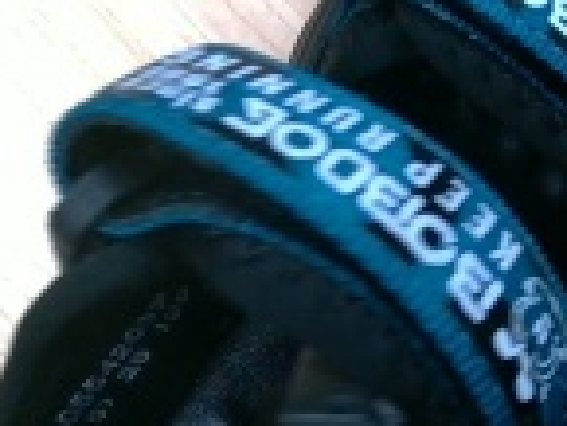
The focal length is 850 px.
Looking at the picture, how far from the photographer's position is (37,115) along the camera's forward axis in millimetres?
173

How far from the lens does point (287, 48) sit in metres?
0.166

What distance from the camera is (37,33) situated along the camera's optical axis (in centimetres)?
17.4

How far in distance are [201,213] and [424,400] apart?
27 mm

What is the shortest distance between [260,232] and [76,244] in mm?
23

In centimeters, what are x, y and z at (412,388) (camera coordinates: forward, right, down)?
(7.5, 1.2, 1.6)

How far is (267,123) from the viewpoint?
3.18 inches

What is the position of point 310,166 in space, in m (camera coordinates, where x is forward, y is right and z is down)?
(0.078, 0.003, -0.004)

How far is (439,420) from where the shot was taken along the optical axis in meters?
0.075

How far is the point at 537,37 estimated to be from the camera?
0.107m

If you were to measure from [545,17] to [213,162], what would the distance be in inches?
2.06

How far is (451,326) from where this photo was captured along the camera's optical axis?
0.246 ft

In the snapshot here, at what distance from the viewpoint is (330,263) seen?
7.6cm

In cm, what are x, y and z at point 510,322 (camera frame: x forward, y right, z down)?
(7.8, 2.2, 1.0)

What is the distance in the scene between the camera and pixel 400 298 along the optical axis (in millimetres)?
74

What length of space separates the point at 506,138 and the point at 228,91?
41mm
